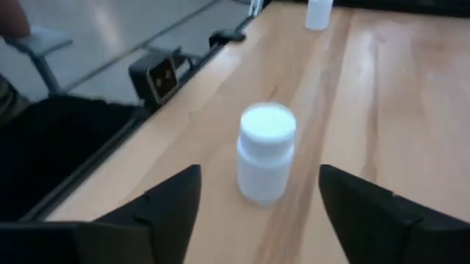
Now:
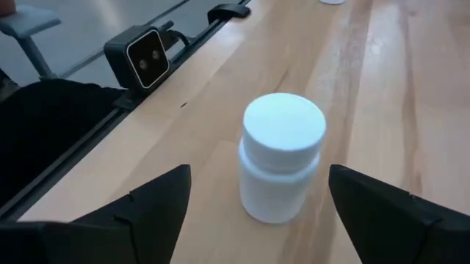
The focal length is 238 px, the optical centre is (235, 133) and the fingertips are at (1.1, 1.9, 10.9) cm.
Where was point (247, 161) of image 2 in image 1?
[243, 153]
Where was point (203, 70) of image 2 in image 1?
[206, 86]
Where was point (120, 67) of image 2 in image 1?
[141, 85]
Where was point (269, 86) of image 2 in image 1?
[262, 99]
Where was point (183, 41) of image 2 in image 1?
[188, 62]
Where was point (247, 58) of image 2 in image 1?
[243, 76]
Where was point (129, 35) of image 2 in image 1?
[148, 60]
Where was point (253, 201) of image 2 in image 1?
[248, 184]
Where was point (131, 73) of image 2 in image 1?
[150, 90]
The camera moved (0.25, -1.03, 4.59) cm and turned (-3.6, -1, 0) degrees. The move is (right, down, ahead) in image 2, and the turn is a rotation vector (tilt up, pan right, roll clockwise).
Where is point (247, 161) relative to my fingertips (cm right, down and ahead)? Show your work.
Same point in image 1: (243, 153)
Lens distortion: small
With the camera's turn undone = (243, 153) rotated by (3.6, 1, 0) degrees = (247, 138)
Parallax in y = 138 - 161 = -23 px
Pixels from centre = 138 - 133 = 5 px
Depth = (focal length × move down - pixels from centre × move ahead) / parallax = (238 × (-1.03) - 5 × 4.59) / (-23) = (-245.14 - 22.95) / (-23) = -268.09 / (-23) = 11.7 cm
Right of the camera = (x - centre x) × depth / focal length = (247 - 235) × 11.7 / 238 = 0.6 cm
Down from the camera = (y - centre y) × depth / focal length = (161 - 133) × 11.7 / 238 = 1.4 cm
From the fingertips = (right, down, depth) - fingertips = (0.6, 1.4, 11.7) - (1.1, 1.9, 10.9) = (-0.5, -0.5, 0.8) cm
Between the fingers? maybe
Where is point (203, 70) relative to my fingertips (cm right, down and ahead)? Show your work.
Same point in image 1: (206, 86)
Lens distortion: small
With the camera's turn undone = (206, 86) rotated by (3.6, 1, 0) degrees = (210, 70)
Parallax in x = 210 - 203 = 7 px, too small to triangulate
Depth by eye ≈ 25.3 cm
Right of the camera = (x - centre x) × depth / focal length = (203 - 235) × 25.3 / 238 = -3.4 cm
Down from the camera = (y - centre y) × depth / focal length = (70 - 133) × 25.3 / 238 = -6.7 cm
From the fingertips = (right, down, depth) - fingertips = (-3.4, -6.7, 25.3) - (1.1, 1.9, 10.9) = (-4.5, -8.6, 14.4) cm
Between the fingers? no
